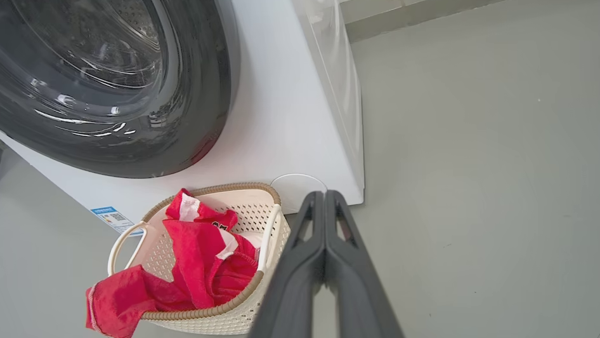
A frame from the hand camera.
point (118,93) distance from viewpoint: 20.1 in
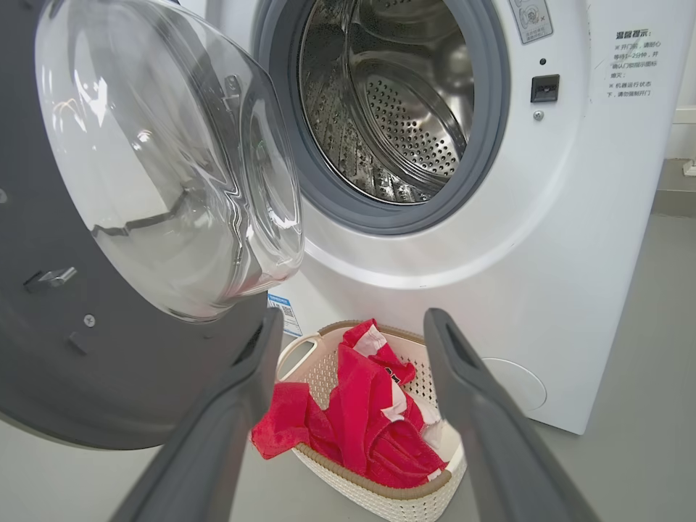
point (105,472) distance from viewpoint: 24.4 in
